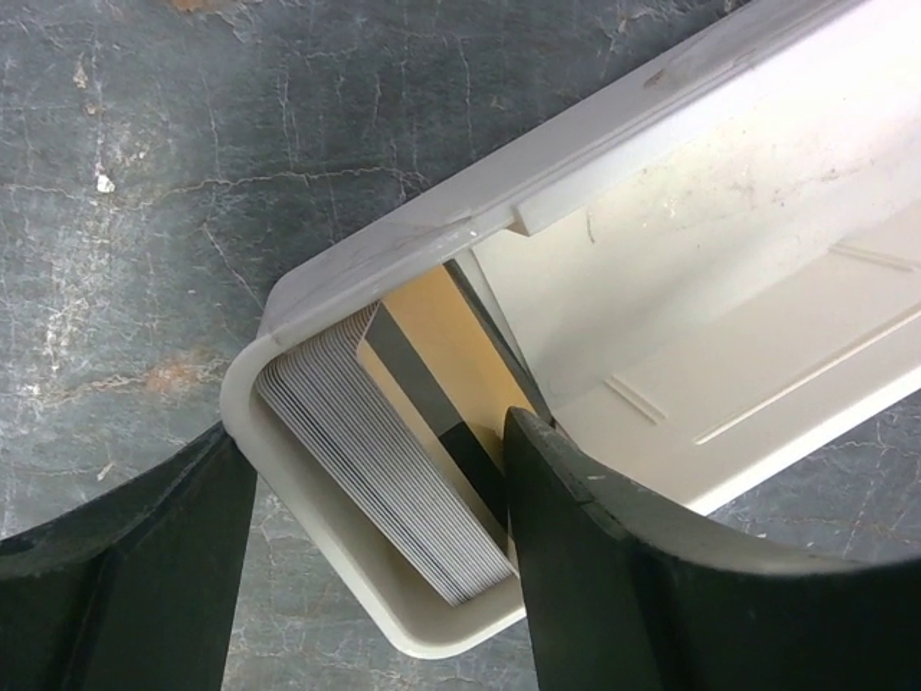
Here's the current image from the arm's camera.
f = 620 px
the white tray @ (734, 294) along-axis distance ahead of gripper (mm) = 56
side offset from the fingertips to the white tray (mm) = right 112
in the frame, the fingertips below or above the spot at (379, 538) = above
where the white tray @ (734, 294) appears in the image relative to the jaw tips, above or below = above
